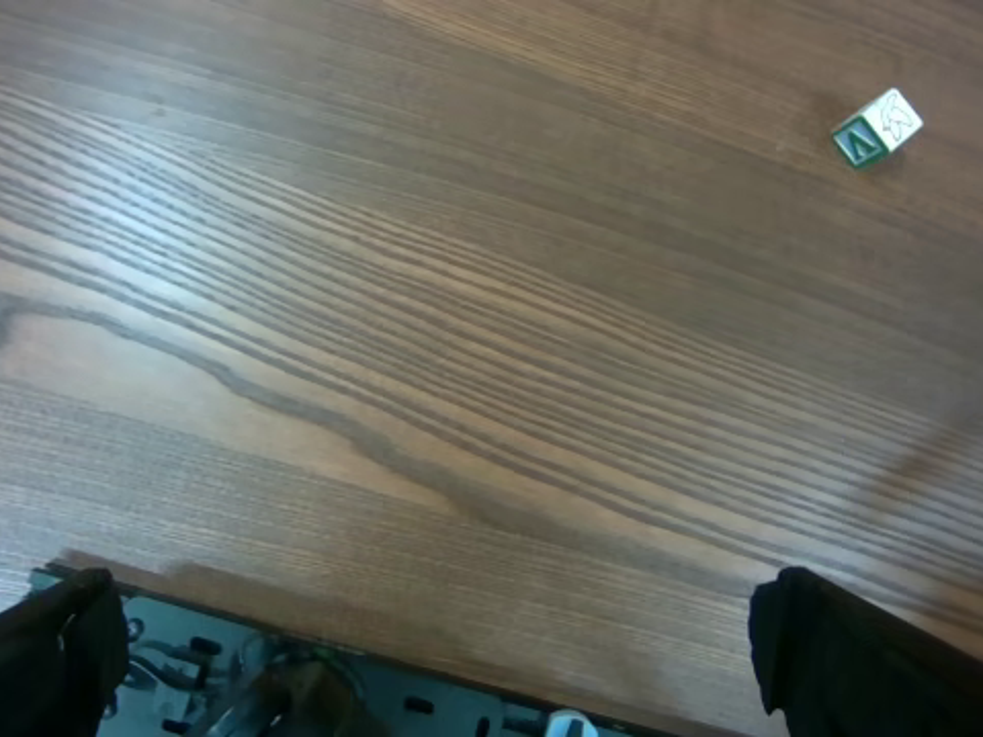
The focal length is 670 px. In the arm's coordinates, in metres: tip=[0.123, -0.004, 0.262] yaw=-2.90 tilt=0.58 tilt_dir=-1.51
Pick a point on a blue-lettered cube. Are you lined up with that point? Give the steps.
Blue-lettered cube: at (883, 123)
Spot straight below the gripper: (390, 487)
Error right in the picture: about 0.289 m
Error up in the picture: about 0.217 m
Picture right, in the arm's axes = (cos(yaw), sin(yaw)) = (cos(-2.90), sin(-2.90)) = (-0.971, -0.239)
Picture up, in the arm's axes = (-sin(yaw), cos(yaw)) = (0.239, -0.971)
Move = error right * picture right + error up * picture up = 0.289 * (-0.971, -0.239) + 0.217 * (0.239, -0.971) = (-0.229, -0.280) m
Target = tip + move = (0.123, -0.004) + (-0.229, -0.280) = (-0.106, -0.284) m
Length of the move = sqrt((-0.229)^2 + (-0.280)^2) = 0.362 m
Lined up (within 0.02 m)? 0.362 >= 0.02, so no
